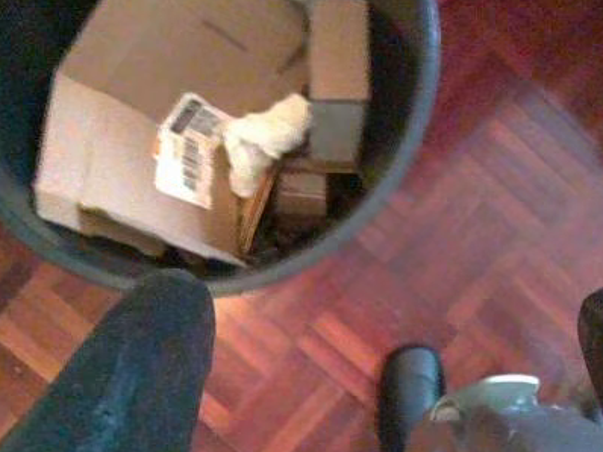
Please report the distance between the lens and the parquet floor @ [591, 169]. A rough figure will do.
64 cm
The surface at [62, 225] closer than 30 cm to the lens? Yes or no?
No
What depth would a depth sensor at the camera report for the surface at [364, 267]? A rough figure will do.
62 cm
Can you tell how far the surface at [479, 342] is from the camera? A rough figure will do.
61 cm
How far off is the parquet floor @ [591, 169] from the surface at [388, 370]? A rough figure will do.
31 cm
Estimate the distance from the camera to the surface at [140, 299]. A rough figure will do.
8 cm
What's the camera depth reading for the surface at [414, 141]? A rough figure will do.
37 cm
